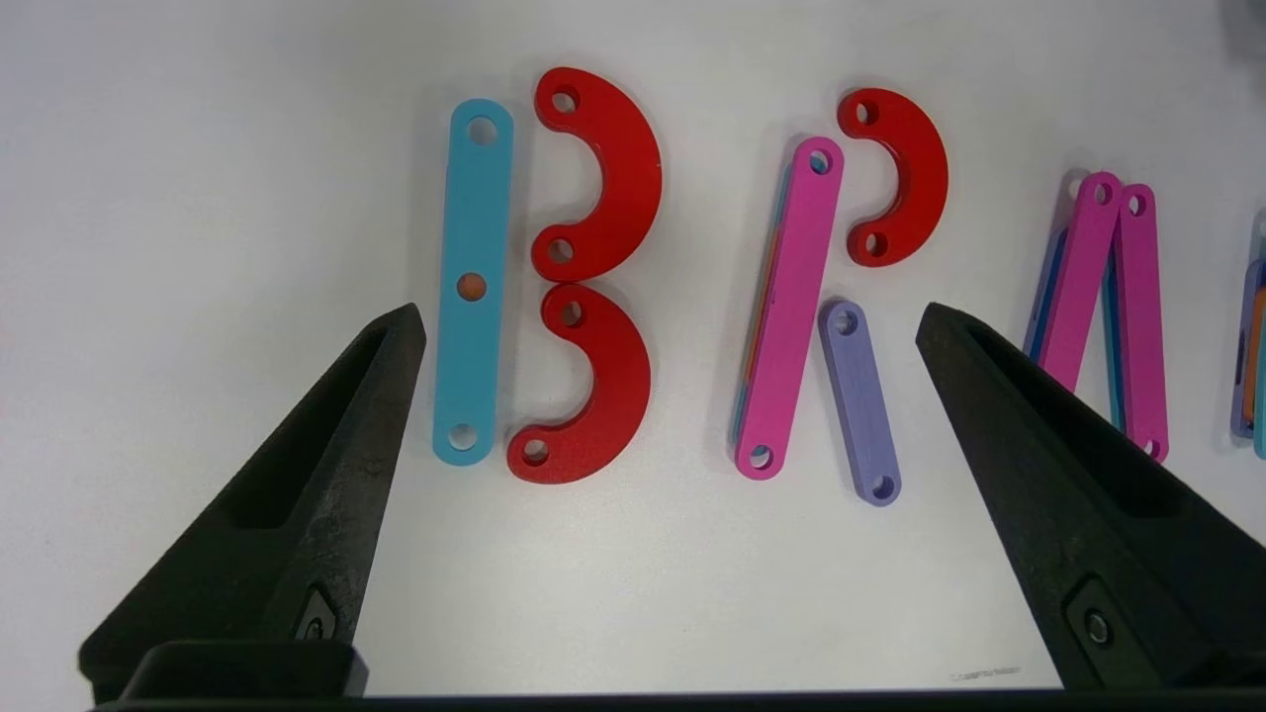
Query: How far does the pink strip at (x=784, y=334) lie from the point of view of this shot? Reply in plain English.
Result: The pink strip at (x=784, y=334) is at a depth of 9.5 inches.
Query: Tell me the width of the pink strip at (x=784, y=334) in the real world. Reply in plain English.
Result: The pink strip at (x=784, y=334) is roughly 0.8 inches across.
Query: Tell me how long the pink strip at (x=784, y=334) is, end to end. Reply in plain English.
Result: The estimate for the length of the pink strip at (x=784, y=334) is 5.2 inches.
